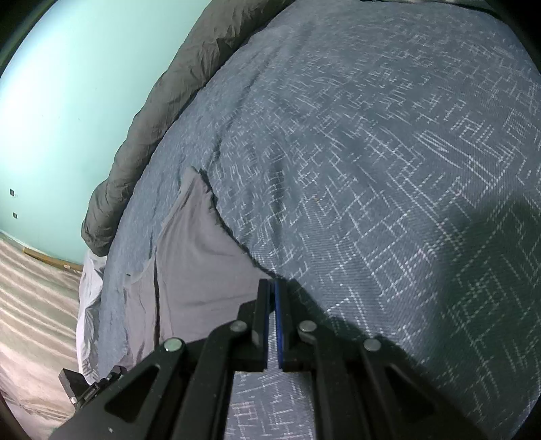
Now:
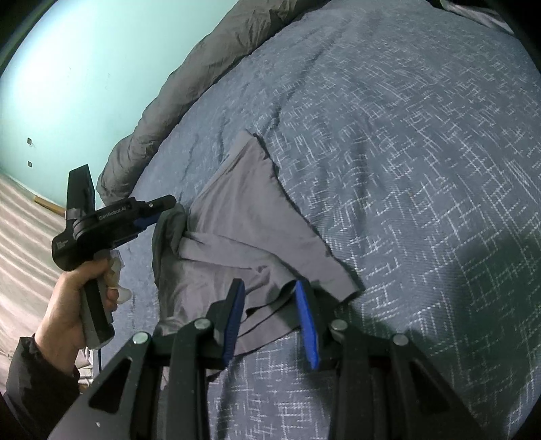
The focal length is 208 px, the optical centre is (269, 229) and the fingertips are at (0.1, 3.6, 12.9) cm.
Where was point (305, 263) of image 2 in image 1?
[239, 279]
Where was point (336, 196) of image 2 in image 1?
[258, 215]
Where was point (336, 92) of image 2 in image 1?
[263, 115]
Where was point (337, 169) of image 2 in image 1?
[259, 190]
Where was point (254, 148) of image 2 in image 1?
[198, 183]
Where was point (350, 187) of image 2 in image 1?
[267, 204]
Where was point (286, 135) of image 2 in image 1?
[224, 165]
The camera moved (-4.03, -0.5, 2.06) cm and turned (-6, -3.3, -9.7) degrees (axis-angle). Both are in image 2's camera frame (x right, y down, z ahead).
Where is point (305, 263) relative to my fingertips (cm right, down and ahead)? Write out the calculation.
In image 1: (239, 279)
Lens distortion: small
Corrected for the turn = (239, 279) rotated by (6, 3.3, 9.7) degrees = (246, 252)
Parallax in x = 246 − 305 = -59 px
Pixels from centre = 246 − 269 = -23 px
Depth = (focal length × move right − pixels from centre × move ahead) / parallax = (208 × (-4.03) − (-23) × 2.06) / (-59) = (-838.24 − (-47.38)) / (-59) = -790.86 / (-59) = 13.4 cm
Right of the camera = (x − centre x) × depth / focal length = (305 − 269) × 13.4 / 208 = 2.3 cm
Down from the camera = (y − centre y) × depth / focal length = (263 − 229) × 13.4 / 208 = 2.2 cm
From the fingertips = (right, down, depth) − fingertips = (2.3, 2.2, 13.4) − (0.1, 3.6, 12.9) = (2.2, -1.4, 0.5) cm
Between the fingers? maybe
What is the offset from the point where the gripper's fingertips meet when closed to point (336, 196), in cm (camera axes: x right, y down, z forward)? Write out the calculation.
In image 1: (258, 215)
Lens distortion: small
Corrected for the turn = (258, 215) rotated by (6, 3.3, 9.7) degrees = (274, 192)
Parallax in x = 274 − 336 = -62 px
Pixels from centre = 274 − 269 = 5 px
Depth = (focal length × move right − pixels from centre × move ahead) / parallax = (208 × (-4.03) − 5 × 2.06) / (-62) = (-838.24 − 10.3) / (-62) = -848.54 / (-62) = 13.7 cm
Right of the camera ≈ 4.6 cm
Down from the camera ≈ -2.3 cm
From the fingertips = (right, down, depth) − fingertips = (4.6, -2.3, 13.7) − (0.1, 3.6, 12.9) = (4.5, -5.9, 0.8) cm
Between the fingers? no
